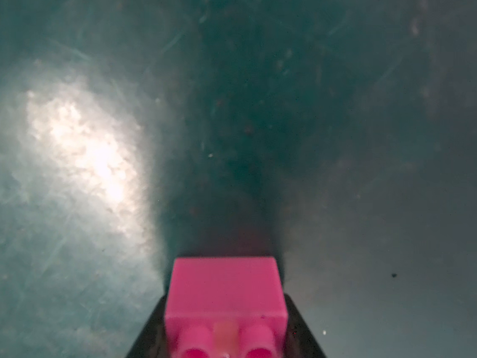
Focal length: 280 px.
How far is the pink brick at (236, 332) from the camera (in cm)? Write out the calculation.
Physical span: about 3.1 cm
Endpoints: (166, 333), (285, 332)
Span in pixels = sqrt((285 - 166)^2 + (333 - 332)^2) = 119 px
Distance = focal length * physical span / span in pixels = 280 * 3.1 / 119 = 7.3 cm
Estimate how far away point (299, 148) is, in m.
0.077
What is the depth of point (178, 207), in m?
0.083
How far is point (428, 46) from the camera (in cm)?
6.8
